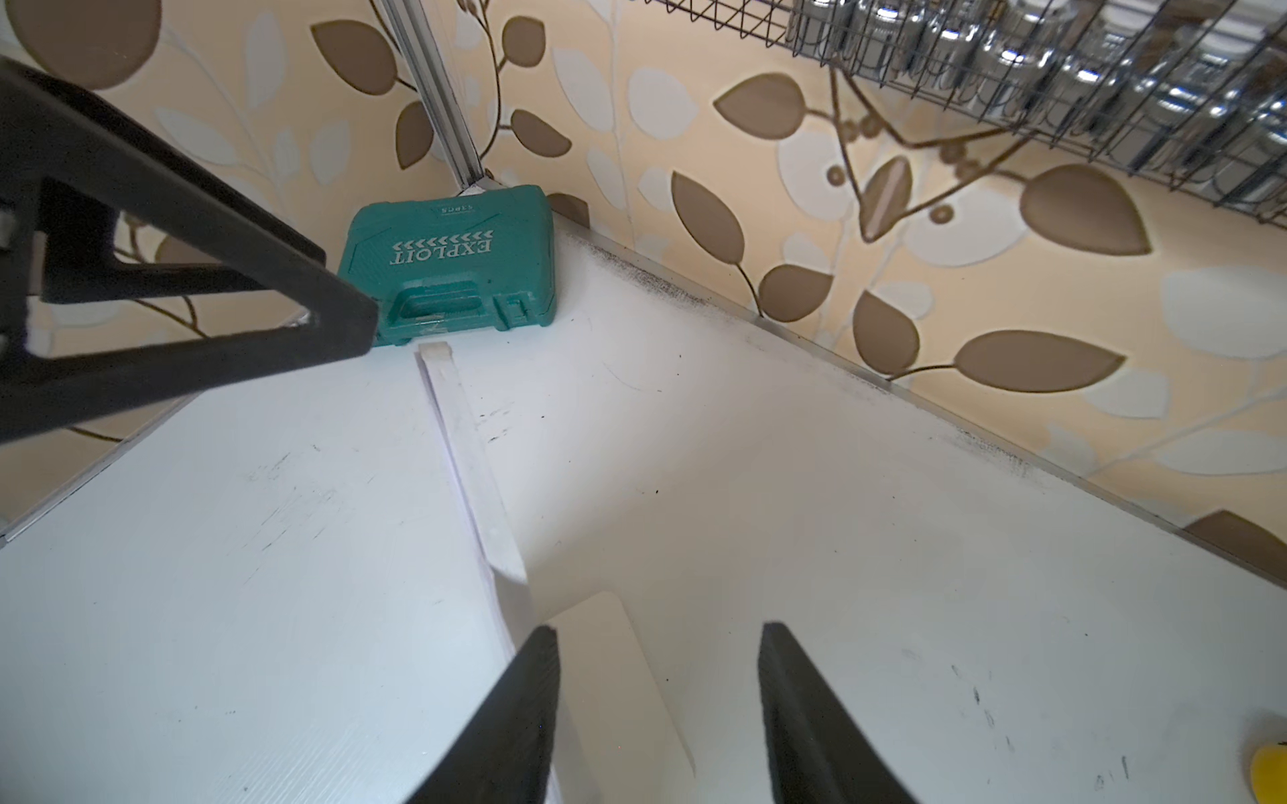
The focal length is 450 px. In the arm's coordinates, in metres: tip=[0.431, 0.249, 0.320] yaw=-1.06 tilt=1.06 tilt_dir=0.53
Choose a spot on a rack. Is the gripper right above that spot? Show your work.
Rack: at (1146, 85)
Spot straight below the gripper: (666, 703)
Offset right in the image ≈ 0.156 m
Offset up in the image ≈ 0.147 m
Image right, in the arm's axes = (cos(yaw), sin(yaw)) = (cos(-1.06), sin(-1.06)) = (0.489, -0.872)
Image up, in the arm's axes = (-sin(yaw), cos(yaw)) = (0.872, 0.489)
Move = offset right × image right + offset up × image up = 0.156 × (0.489, -0.872) + 0.147 × (0.872, 0.489) = (0.204, -0.064) m
New position = tip + move = (0.431, 0.249) + (0.204, -0.064) = (0.635, 0.185) m
Length of the move = √(0.204² + (-0.064)²) = 0.214 m
Lined up (within 0.02 m)? 0.214 ≥ 0.02, so no
